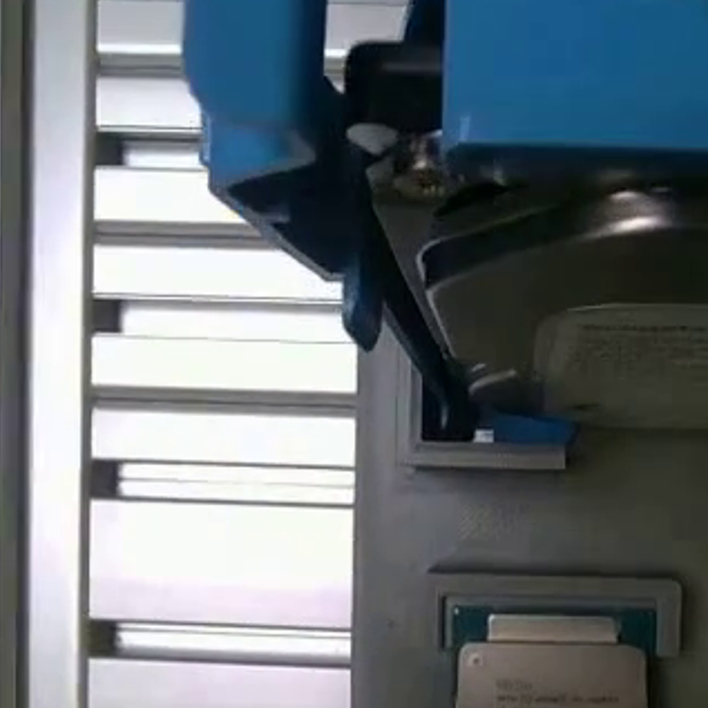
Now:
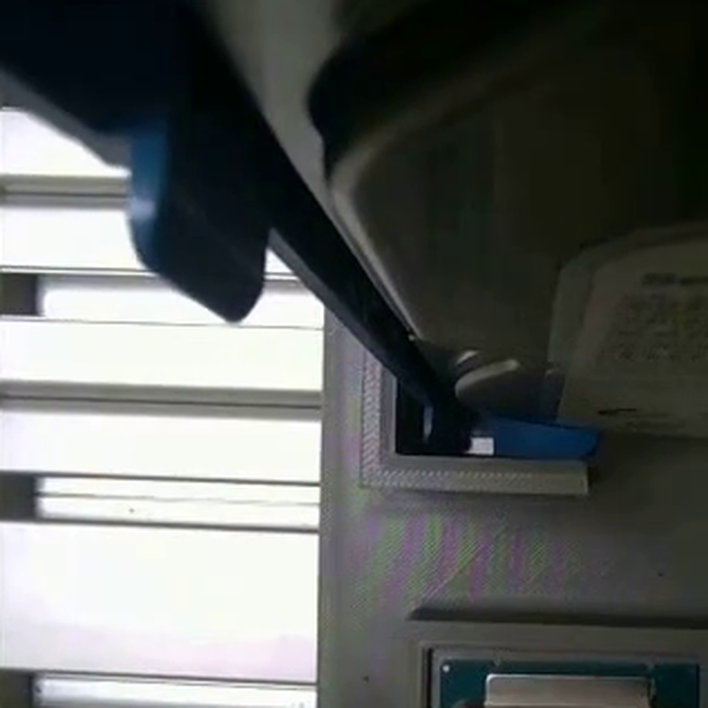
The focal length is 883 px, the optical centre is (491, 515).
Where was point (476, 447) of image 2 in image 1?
[480, 437]
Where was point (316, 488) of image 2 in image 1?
[350, 471]
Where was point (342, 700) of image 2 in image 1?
[372, 640]
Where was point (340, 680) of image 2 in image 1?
[370, 624]
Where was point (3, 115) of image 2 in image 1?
[98, 172]
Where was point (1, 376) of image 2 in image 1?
[95, 381]
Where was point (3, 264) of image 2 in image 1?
[97, 292]
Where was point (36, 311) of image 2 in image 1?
[120, 329]
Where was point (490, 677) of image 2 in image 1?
[491, 618]
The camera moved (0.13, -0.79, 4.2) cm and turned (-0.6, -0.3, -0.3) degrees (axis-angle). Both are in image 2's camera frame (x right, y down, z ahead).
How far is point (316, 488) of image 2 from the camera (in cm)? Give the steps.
Same point in image 1: (350, 471)
Lens distortion: small
With the camera's turn undone = (350, 471) rotated by (0.6, 0.3, 0.3) degrees = (355, 461)
Parallax in x = 355 - 316 = 39 px
Pixels from centre = 355 - 491 = -136 px
Depth = (focal length * move right - pixels from centre * move ahead) / parallax = (883 * 0.13 - (-136) * 4.2) / 39 = (114.79 - (-571.2)) / 39 = 685.99 / 39 = 17.6 cm
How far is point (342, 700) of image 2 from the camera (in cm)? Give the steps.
Same point in image 1: (372, 640)
Lens distortion: small
With the camera's turn undone = (372, 640) rotated by (0.6, 0.3, 0.3) degrees = (376, 630)
Parallax in y = 630 - 700 = -70 px
Pixels from centre = 630 - 515 = 115 px
Depth = (focal length * move down - pixels from centre * move ahead) / parallax = (883 * (-0.79) - 115 * 4.2) / (-70) = (-697.57 - 483) / (-70) = -1180.57 / (-70) = 16.9 cm
